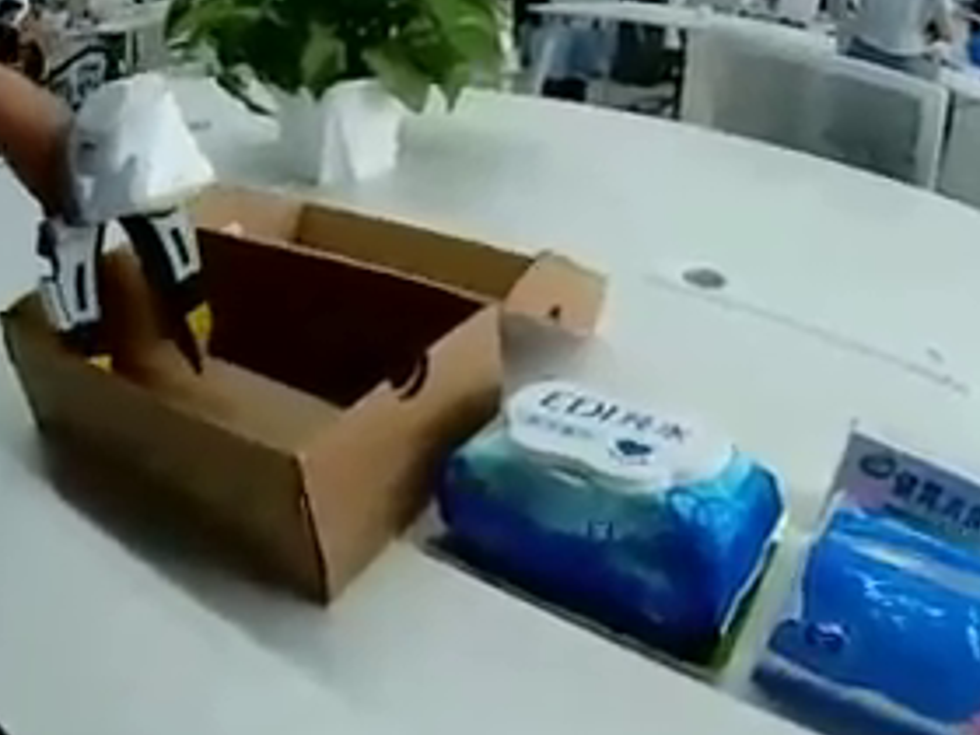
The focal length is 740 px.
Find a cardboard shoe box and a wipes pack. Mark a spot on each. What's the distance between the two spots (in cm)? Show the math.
Cardboard shoe box: at (358, 323), depth ≈ 43.8 cm
Wipes pack: at (607, 502), depth ≈ 31.1 cm
Offset in the image plane ≈ 16.3 cm
Depth offset = 43.8 - 31.1 = 12.7 cm
Total distance = sqrt(offset in the image plane^2 + depth offset^2) = sqrt(16.3^2 + 12.7^2) = 20.7 cm
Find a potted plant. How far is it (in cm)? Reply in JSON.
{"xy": [334, 36], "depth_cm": 63.9}
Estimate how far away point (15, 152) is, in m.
0.323
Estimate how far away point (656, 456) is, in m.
0.312
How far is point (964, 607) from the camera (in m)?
0.255
